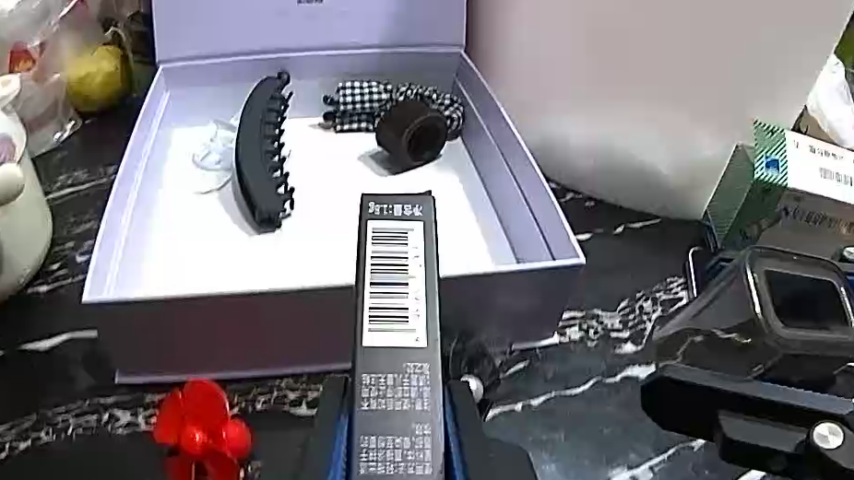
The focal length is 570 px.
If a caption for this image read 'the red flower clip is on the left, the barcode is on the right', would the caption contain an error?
No
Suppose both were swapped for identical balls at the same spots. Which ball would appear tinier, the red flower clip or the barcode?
The red flower clip
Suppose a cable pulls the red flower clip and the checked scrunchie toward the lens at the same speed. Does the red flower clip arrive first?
Yes
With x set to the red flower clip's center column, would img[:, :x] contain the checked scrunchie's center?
No
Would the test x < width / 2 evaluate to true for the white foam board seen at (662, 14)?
No
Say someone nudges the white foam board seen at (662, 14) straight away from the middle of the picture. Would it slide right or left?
Right
